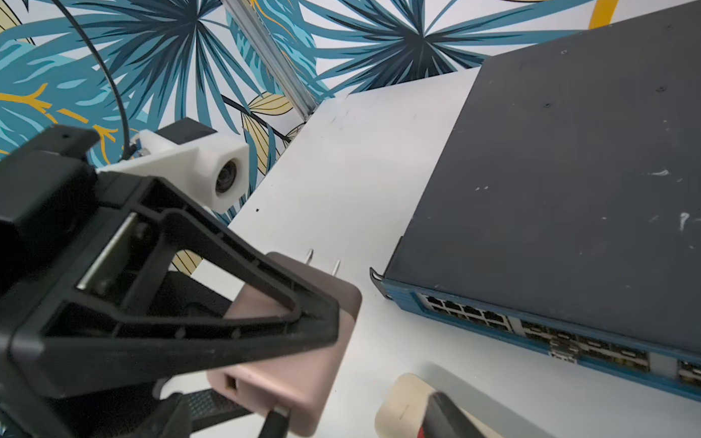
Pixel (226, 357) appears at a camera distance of 8.9 cm.
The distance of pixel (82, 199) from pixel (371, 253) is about 30.4 cm.
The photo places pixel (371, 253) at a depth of 37.7 cm.
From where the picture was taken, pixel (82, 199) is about 9.3 cm away.
